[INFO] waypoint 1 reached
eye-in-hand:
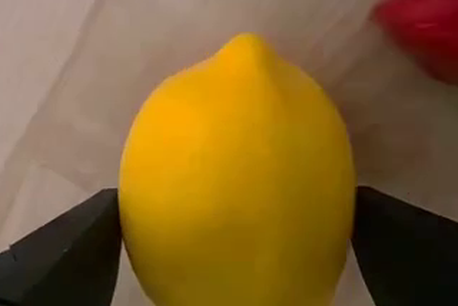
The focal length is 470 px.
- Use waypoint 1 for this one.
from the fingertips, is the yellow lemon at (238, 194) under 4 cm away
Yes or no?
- yes
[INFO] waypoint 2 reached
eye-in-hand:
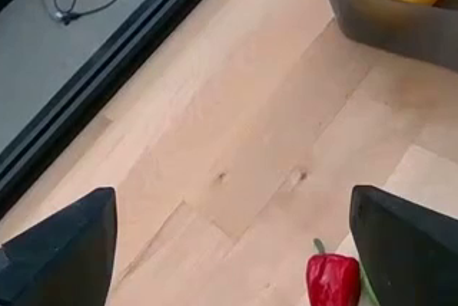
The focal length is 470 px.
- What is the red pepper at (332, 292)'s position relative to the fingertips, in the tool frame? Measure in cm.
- right by 5.5 cm, then down by 8.5 cm, then forward by 7.8 cm
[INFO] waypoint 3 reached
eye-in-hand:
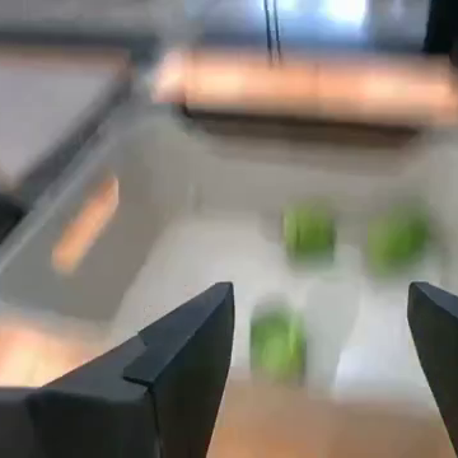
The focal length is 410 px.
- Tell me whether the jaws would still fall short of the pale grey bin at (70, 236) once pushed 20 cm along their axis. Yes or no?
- no
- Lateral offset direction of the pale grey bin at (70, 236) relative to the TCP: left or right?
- left
